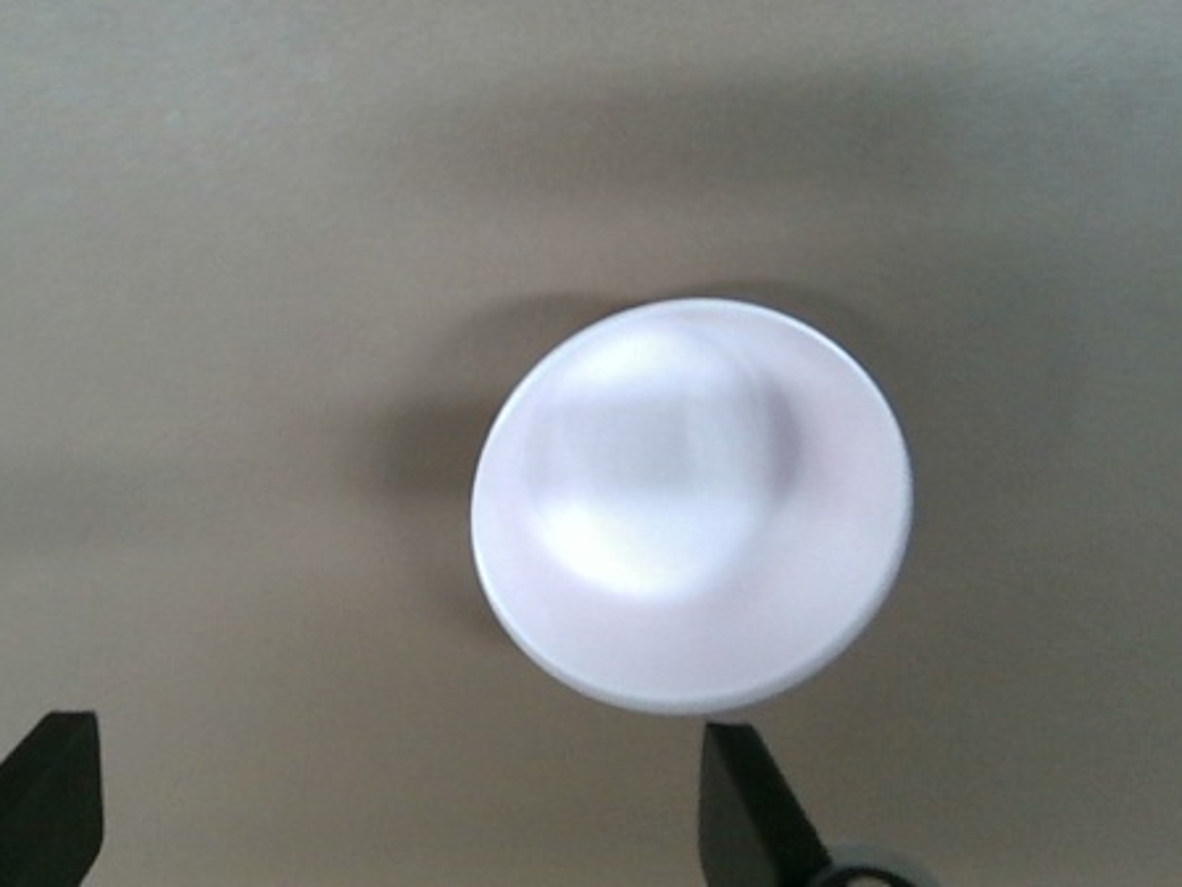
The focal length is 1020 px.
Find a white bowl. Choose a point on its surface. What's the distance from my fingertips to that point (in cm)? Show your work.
Where the fingertips would meet: at (402, 778), depth ≈ 16.4 cm
White bowl: at (688, 506), depth ≈ 31.9 cm
Forward = object depth - fingertip depth = 31.9 - 16.4 = 15.5 cm
Right of the fingertips ≈ 8.0 cm
Down from the fingertips ≈ -2.7 cm
Total distance = √(forward² + right² + down²) = √(15.5² + 8.0² + (-2.7)²) = 17.7 cm
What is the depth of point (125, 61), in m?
0.287
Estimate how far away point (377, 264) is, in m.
0.302
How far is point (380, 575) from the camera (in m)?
0.327
